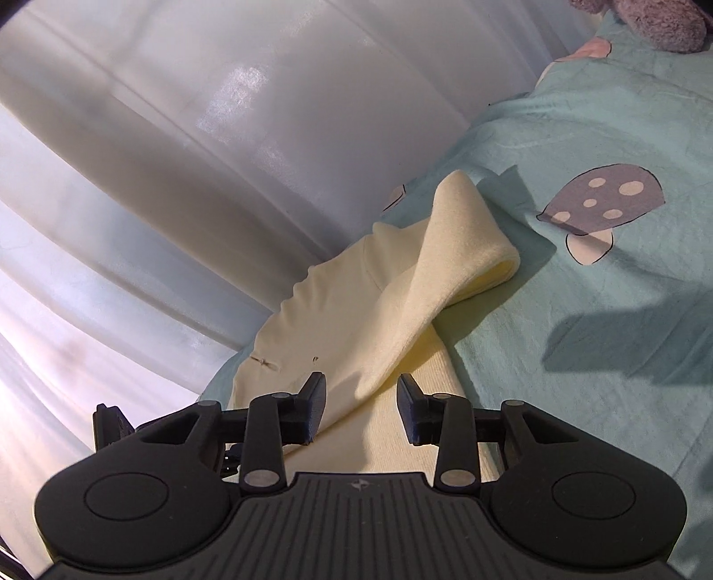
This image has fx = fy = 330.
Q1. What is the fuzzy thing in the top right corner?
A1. It looks like part of a fuzzy, pinkish-purple plush toy.

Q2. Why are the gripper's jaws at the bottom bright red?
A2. They aren't red; the gripper's jaws are black.

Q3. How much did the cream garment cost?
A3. Can't tell from the photo.

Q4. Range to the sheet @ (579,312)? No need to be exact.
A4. Approximately 161 mm.

